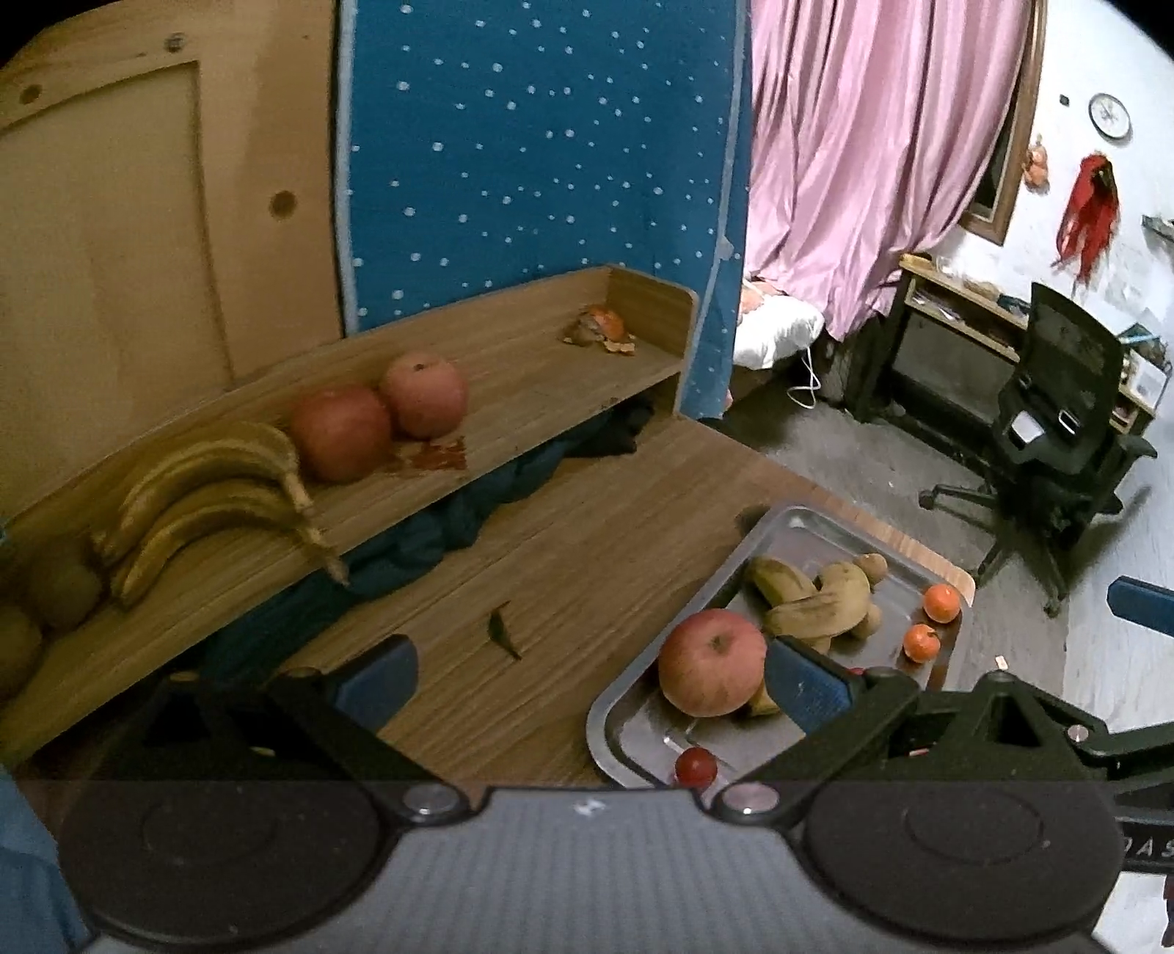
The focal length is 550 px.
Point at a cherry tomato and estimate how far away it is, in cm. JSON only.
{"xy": [695, 763], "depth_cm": 27.2}
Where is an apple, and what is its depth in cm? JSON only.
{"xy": [711, 660], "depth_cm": 28.7}
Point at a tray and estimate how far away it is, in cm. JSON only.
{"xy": [637, 733], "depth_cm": 30.2}
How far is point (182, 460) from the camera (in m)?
0.255
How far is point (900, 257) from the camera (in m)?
1.715
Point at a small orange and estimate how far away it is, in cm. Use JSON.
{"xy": [943, 604], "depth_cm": 36.7}
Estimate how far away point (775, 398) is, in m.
2.104
